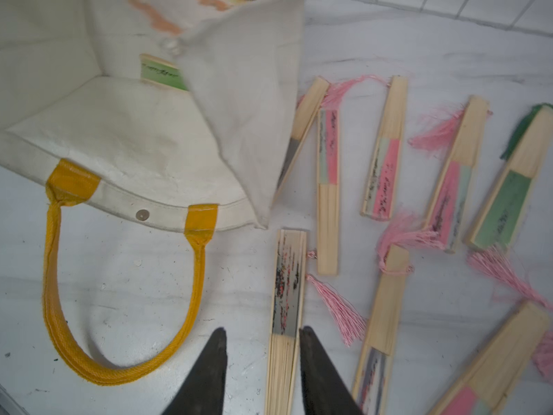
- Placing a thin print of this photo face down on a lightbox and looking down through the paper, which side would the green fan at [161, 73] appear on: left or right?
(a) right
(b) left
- (a)
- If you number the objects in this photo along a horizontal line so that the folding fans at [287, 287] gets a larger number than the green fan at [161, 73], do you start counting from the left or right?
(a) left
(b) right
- (a)
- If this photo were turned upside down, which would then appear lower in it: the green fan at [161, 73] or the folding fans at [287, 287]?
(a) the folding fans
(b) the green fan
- (b)
